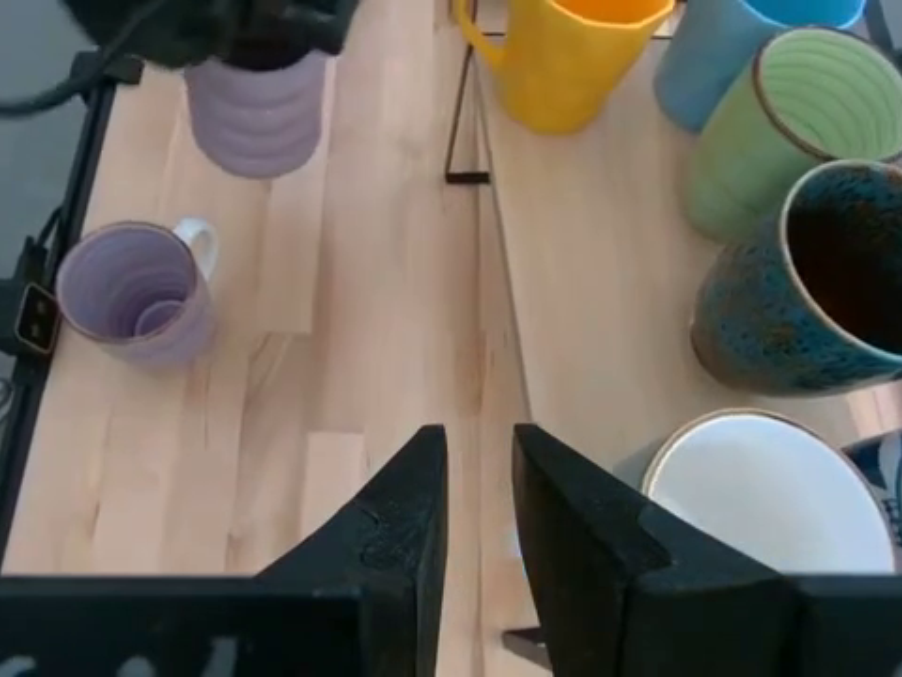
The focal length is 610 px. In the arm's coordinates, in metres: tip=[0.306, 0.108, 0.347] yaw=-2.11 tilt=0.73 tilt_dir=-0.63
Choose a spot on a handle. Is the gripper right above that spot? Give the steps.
Handle: at (196, 234)
Going straight down, the gripper lands at: (399, 544)
Error right in the picture ≈ -0.149 m
Error up in the picture ≈ 0.200 m
Picture right, in the arm's axes = (cos(yaw), sin(yaw)) = (cos(-2.11), sin(-2.11)) = (-0.513, -0.858)
Picture up, in the arm's axes = (-sin(yaw), cos(yaw)) = (0.858, -0.513)
Move = error right * picture right + error up * picture up = -0.149 * (-0.513, -0.858) + 0.200 * (0.858, -0.513) = (0.248, 0.025) m
Goal = tip + move = (0.306, 0.108) + (0.248, 0.025) = (0.554, 0.133) m
Distance to move = sqrt(0.248^2 + 0.025^2) = 0.249 m
Lined up (within 0.02 m)? 0.249 >= 0.02, so no
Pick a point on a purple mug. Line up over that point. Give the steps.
Purple mug: at (138, 269)
Going straight down, the gripper lands at: (399, 544)
Error right in the picture ≈ -0.194 m
Error up in the picture ≈ 0.184 m
Picture right, in the arm's axes = (cos(yaw), sin(yaw)) = (cos(-2.11), sin(-2.11)) = (-0.513, -0.858)
Picture up, in the arm's axes = (-sin(yaw), cos(yaw)) = (0.858, -0.513)
Move = error right * picture right + error up * picture up = -0.194 * (-0.513, -0.858) + 0.184 * (0.858, -0.513) = (0.257, 0.072) m
Goal = tip + move = (0.306, 0.108) + (0.257, 0.072) = (0.563, 0.180) m
Distance to move = sqrt(0.257^2 + 0.072^2) = 0.267 m
Lined up already (within 0.02 m)? 0.267 >= 0.02, so no
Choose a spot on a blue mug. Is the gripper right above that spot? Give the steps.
Blue mug: at (684, 83)
Going straight down, the gripper lands at: (399, 544)
Error right in the picture ≈ 0.173 m
Error up in the picture ≈ 0.277 m
Picture right, in the arm's axes = (cos(yaw), sin(yaw)) = (cos(-2.11), sin(-2.11)) = (-0.513, -0.858)
Picture up, in the arm's axes = (-sin(yaw), cos(yaw)) = (0.858, -0.513)
Move = error right * picture right + error up * picture up = 0.173 * (-0.513, -0.858) + 0.277 * (0.858, -0.513) = (0.149, -0.291) m
Goal = tip + move = (0.306, 0.108) + (0.149, -0.291) = (0.455, -0.183) m
Distance to move = sqrt(0.149^2 + (-0.291)^2) = 0.327 m
Lined up (within 0.02 m)? 0.327 >= 0.02, so no
